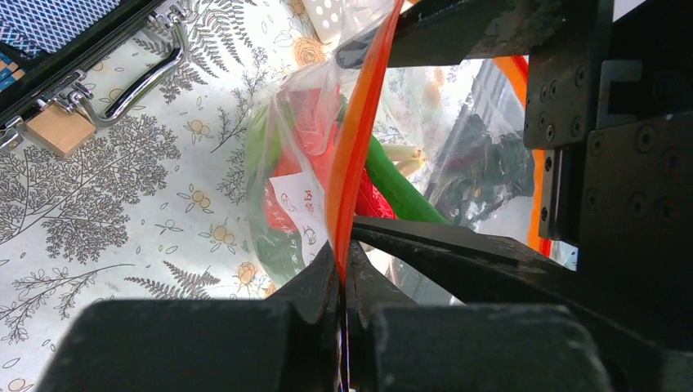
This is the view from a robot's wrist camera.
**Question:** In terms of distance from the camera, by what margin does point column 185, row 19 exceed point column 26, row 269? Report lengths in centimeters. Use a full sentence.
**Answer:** The distance from the camera to point column 185, row 19 minus the distance to point column 26, row 269 comes out to 7.6 cm.

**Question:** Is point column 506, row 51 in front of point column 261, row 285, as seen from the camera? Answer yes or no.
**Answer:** Yes.

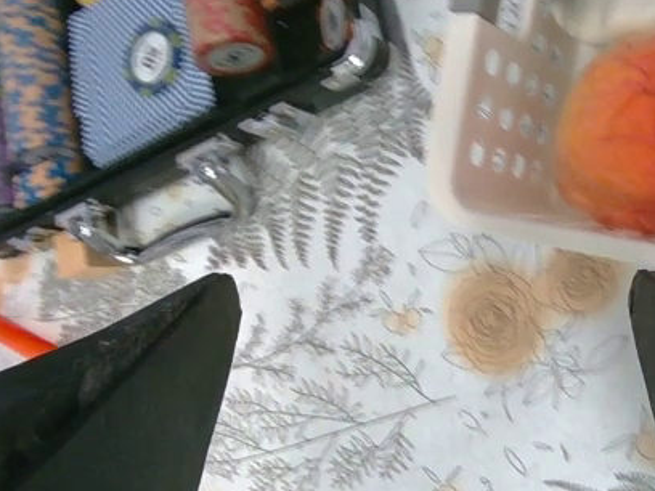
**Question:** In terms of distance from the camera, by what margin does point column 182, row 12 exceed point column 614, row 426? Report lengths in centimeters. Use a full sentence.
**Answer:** The distance from the camera to point column 182, row 12 minus the distance to point column 614, row 426 comes out to 11.0 cm.

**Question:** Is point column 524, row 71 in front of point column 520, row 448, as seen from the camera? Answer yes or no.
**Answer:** Yes.

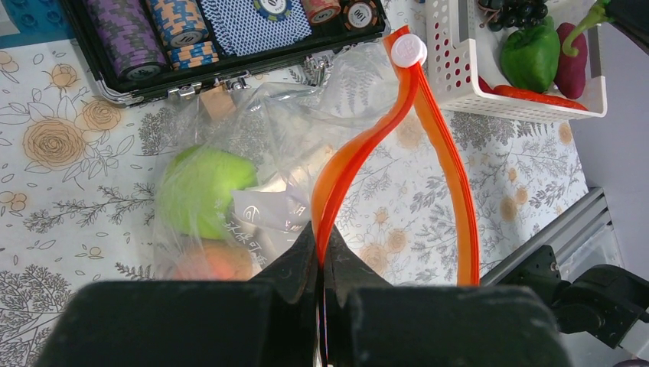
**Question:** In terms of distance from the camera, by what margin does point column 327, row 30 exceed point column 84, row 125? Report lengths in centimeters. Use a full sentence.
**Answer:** The distance from the camera to point column 327, row 30 minus the distance to point column 84, row 125 comes out to 9.0 cm.

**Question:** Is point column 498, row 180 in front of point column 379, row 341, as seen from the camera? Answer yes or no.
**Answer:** No.

